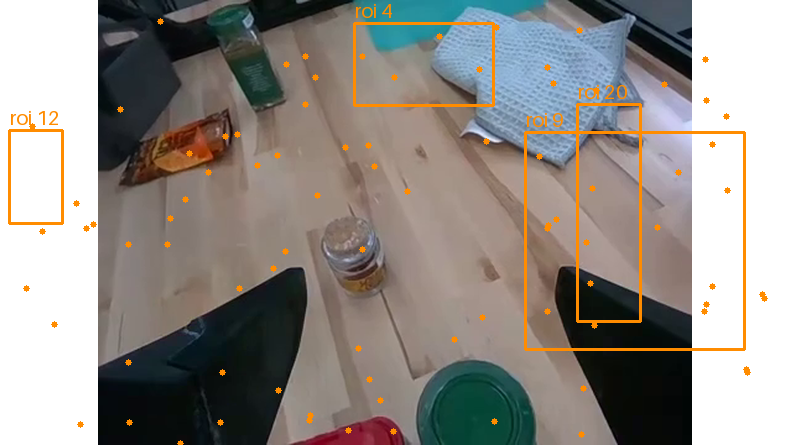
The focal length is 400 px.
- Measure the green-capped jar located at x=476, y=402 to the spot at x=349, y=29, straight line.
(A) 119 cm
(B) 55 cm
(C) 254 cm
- B
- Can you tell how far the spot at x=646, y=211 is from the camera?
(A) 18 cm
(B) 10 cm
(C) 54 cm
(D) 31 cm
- D
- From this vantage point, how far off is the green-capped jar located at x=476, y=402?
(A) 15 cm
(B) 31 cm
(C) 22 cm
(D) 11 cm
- A
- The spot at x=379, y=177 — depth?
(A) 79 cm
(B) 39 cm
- B
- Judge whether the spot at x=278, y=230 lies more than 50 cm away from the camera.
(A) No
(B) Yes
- A
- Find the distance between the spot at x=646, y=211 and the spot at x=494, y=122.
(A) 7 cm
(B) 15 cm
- B
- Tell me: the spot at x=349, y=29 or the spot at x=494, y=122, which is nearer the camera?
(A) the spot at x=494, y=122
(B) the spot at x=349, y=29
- A
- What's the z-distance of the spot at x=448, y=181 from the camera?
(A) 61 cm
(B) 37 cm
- B
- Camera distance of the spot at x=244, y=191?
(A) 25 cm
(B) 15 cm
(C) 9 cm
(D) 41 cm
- D
